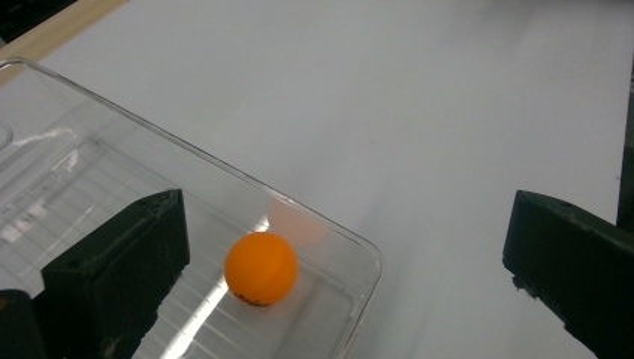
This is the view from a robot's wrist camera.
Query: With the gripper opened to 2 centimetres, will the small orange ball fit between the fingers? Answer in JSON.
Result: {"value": false}
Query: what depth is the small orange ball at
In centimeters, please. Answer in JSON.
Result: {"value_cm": 16.9}
